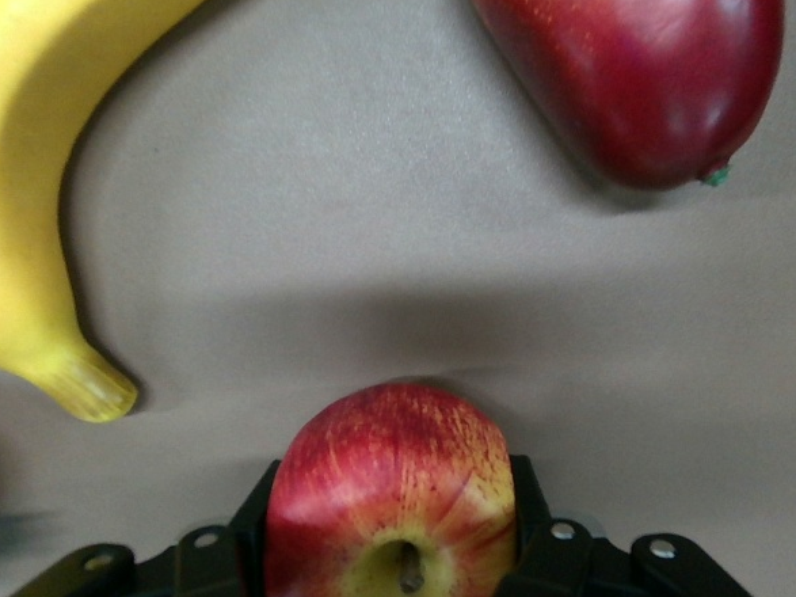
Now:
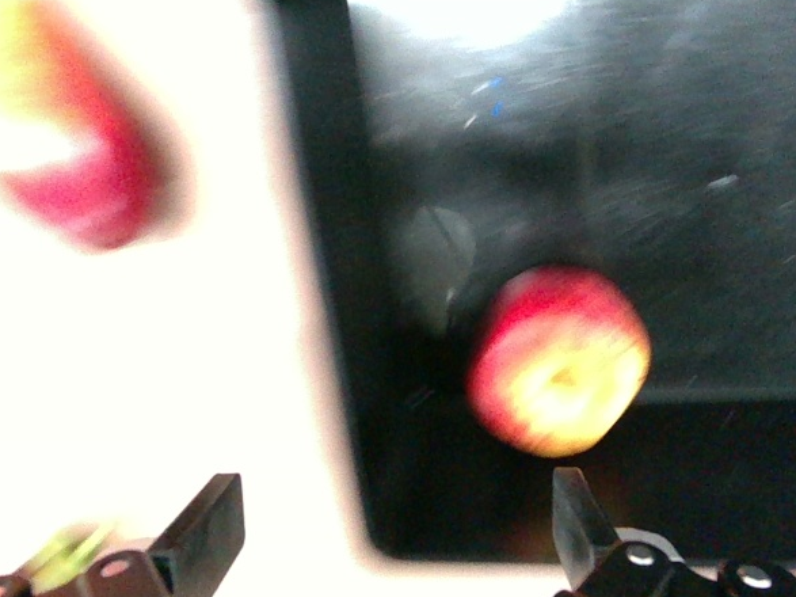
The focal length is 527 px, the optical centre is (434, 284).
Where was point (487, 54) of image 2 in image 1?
out of view
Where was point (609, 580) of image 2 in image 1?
on the gripper
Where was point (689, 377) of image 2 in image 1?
out of view
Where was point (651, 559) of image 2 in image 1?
on the gripper
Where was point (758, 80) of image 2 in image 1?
out of view
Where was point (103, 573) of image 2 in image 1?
on the gripper
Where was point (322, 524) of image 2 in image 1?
out of view
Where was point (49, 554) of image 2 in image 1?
out of view
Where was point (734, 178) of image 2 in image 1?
out of view
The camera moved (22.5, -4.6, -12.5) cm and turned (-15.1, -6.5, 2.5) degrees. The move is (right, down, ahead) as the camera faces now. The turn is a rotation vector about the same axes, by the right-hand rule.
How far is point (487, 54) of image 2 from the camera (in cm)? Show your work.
In image 1: out of view, so can't triangulate
Estimated depth ≈ 22.1 cm
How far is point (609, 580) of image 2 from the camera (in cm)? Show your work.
In image 1: it moves with the camera, so can't triangulate
Estimated depth ≈ 9.7 cm
